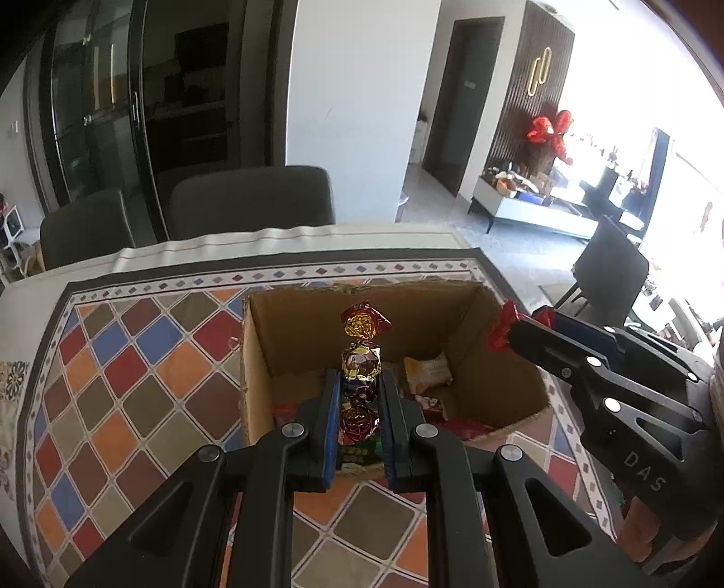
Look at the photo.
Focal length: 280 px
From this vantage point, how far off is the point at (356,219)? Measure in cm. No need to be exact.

145 cm

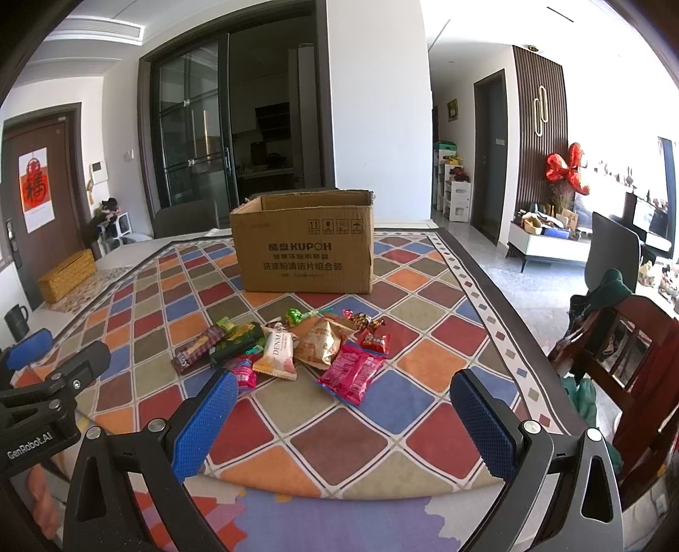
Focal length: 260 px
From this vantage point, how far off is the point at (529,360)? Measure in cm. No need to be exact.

27 cm

